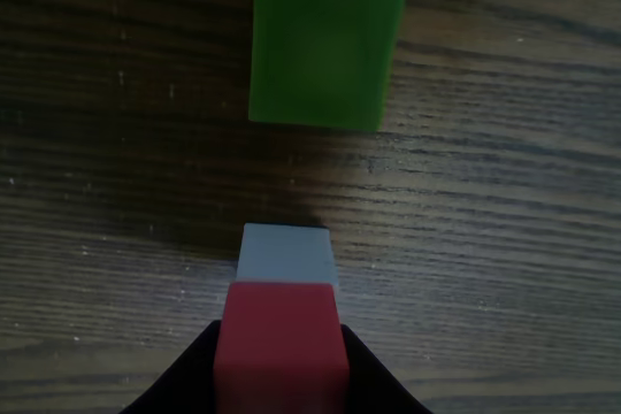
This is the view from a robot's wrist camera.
Q1. how far left or right do the fingers have to go to be in line with the red cube @ (282, 343)
Answer in a sentence.
A1. With respect to the gripper tips, the lateral displacement of the red cube @ (282, 343) is 0.2cm to the right.

Q2. In gripper coordinates, how is the grey cube @ (285, 253) offset from the fingertips? Answer in a sentence.
A2. To touch the grey cube @ (285, 253), the robot must shift its gripper 0.2cm to the right, 1.8cm up and 1.6cm forward.

Q3. How far is the red cube @ (282, 343) from the tool's pointing line, up or down, in the wrist camera image? Answer in a sentence.
A3. To line the gripper up with the red cube @ (282, 343) in its own frame, it must move 1.6cm up.

